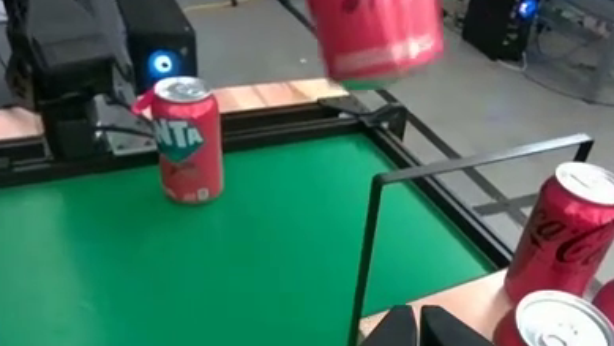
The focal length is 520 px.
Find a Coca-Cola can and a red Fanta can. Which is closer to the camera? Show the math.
Coca-Cola can: pixel (557, 335), depth ~ 25.9 cm
Red Fanta can: pixel (371, 0), depth ~ 22.7 cm
Depths: 22.7 < 25.9
Closer to the camera: red Fanta can
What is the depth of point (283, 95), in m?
0.799
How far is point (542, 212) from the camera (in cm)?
39.1
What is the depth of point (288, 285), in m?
0.489
